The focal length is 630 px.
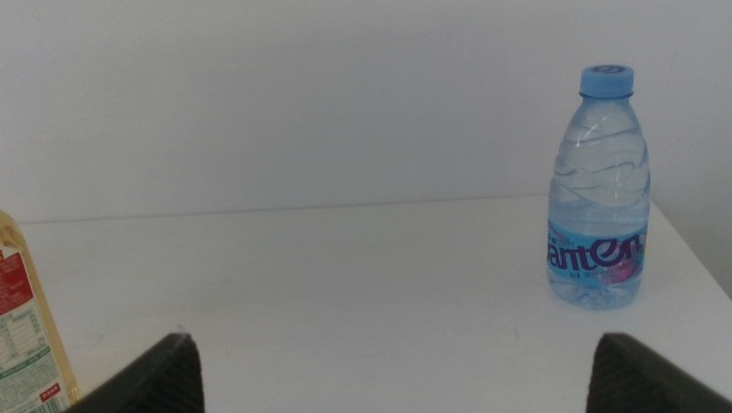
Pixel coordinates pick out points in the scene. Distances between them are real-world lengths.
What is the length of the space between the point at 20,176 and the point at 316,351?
40.6 cm

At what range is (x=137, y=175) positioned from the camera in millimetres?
640

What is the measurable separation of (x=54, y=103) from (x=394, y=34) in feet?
1.090

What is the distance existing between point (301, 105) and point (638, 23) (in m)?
0.304

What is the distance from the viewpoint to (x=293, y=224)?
2.027 feet

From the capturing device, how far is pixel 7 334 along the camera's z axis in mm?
318

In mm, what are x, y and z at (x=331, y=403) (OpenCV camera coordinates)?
(-21, 119, 381)

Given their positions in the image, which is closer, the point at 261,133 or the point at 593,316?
the point at 593,316

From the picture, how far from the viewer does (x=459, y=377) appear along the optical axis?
0.397m

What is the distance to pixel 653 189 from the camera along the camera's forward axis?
0.624 metres

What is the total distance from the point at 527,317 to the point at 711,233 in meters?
0.303

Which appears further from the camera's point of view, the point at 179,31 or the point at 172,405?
the point at 179,31

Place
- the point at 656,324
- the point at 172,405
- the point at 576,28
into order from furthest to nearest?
1. the point at 576,28
2. the point at 656,324
3. the point at 172,405

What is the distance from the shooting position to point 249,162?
628 millimetres

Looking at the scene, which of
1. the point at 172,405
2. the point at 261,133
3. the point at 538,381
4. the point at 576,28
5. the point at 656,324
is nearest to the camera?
the point at 172,405

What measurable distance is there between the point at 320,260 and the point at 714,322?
0.298 m

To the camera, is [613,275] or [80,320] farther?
[80,320]

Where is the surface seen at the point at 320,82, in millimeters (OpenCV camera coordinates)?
(-42, -115, 590)

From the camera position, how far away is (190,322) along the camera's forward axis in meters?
0.475

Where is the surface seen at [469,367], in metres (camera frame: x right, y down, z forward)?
(0.066, 0.102, 0.405)

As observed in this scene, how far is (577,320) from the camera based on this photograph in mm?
442

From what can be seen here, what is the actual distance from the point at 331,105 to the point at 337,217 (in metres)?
0.110

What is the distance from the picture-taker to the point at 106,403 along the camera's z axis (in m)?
0.088
